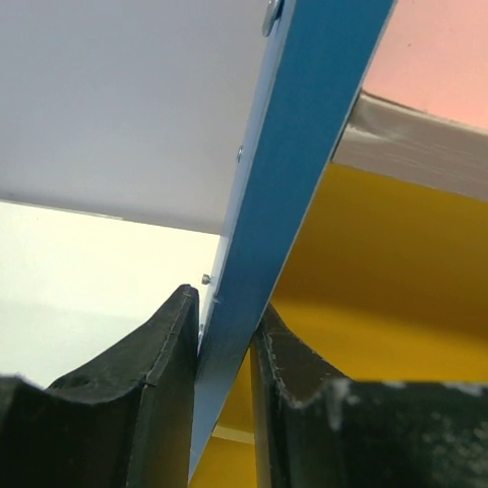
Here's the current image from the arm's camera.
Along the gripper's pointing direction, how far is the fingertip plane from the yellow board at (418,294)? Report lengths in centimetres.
4.0 cm
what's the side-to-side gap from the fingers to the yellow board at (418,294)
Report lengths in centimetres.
9.2 cm right
